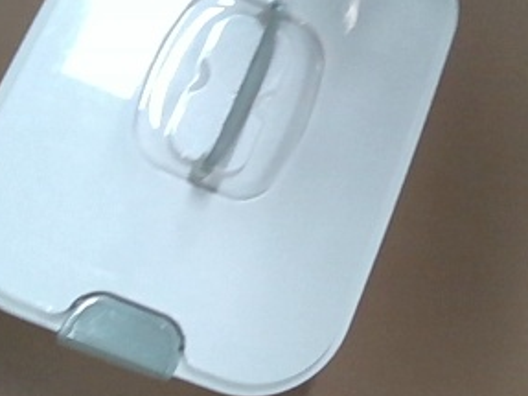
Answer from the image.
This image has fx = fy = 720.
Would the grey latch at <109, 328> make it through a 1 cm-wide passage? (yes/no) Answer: no
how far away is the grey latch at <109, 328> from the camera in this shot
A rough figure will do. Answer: 39 cm
